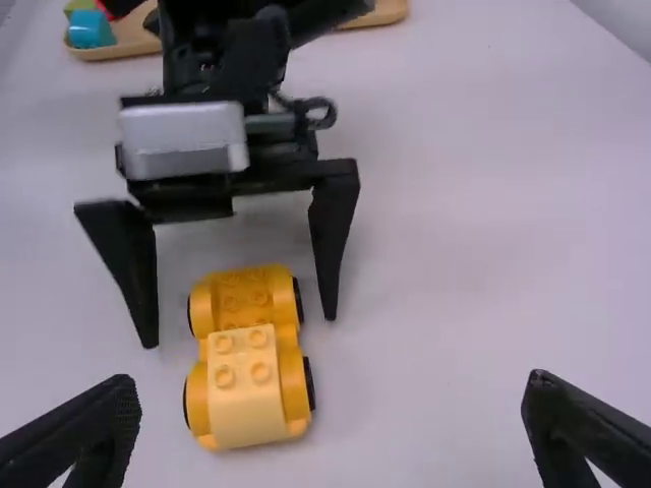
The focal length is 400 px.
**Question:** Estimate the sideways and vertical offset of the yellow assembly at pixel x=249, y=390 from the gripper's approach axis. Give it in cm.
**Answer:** The alignment correction needed for the yellow assembly at pixel x=249, y=390 in the tool frame is 3.4 cm to the left and 5.8 cm down.

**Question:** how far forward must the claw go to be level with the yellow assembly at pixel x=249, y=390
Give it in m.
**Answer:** The yellow assembly at pixel x=249, y=390: 0.058 m.

